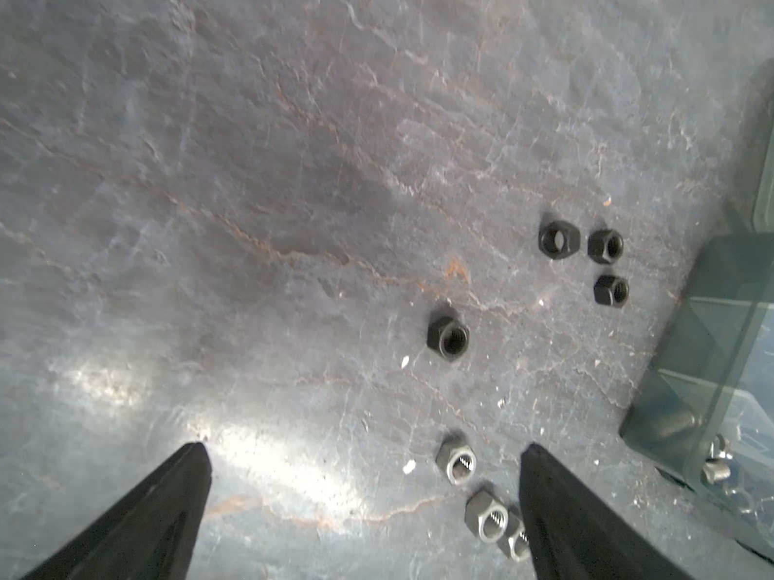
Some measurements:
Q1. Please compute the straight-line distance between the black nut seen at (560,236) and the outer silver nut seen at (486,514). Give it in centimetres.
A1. 17.1cm.

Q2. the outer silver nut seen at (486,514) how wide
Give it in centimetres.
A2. 2.9cm.

